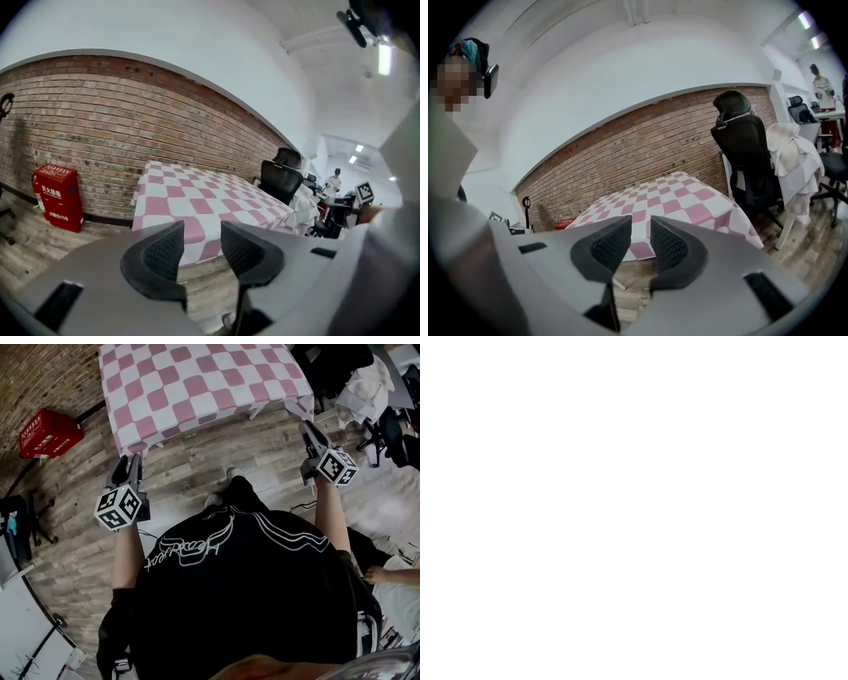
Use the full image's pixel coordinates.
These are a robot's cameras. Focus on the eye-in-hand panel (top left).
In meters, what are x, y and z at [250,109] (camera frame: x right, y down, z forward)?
(0.415, -0.601, 0.975)

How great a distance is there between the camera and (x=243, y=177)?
138.0 centimetres

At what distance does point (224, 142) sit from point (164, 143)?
0.59m

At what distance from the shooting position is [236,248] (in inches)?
2.91

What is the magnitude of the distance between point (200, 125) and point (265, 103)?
78.1 centimetres

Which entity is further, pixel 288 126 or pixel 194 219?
pixel 288 126

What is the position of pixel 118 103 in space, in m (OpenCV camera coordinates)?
(-0.669, -0.485, 0.557)

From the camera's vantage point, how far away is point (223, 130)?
103.8 cm

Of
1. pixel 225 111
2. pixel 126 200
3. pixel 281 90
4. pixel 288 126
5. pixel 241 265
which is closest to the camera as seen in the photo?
pixel 241 265

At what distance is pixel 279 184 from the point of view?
41.34 inches

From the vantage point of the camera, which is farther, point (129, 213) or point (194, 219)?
point (129, 213)

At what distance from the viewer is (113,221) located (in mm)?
756

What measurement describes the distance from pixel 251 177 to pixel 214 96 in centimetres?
112.0

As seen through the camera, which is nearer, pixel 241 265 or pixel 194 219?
pixel 241 265

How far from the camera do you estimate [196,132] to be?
91.8 cm

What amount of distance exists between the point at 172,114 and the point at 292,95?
1.78 metres

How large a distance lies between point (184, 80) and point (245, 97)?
0.57 metres

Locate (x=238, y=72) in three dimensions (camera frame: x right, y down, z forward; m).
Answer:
(0.268, -0.869, 0.765)

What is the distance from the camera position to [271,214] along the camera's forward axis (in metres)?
0.44

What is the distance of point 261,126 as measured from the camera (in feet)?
4.20

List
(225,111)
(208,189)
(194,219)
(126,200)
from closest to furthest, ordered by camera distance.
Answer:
(194,219) → (208,189) → (126,200) → (225,111)

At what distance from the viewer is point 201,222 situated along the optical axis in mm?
271

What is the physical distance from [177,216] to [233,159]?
3.381 feet
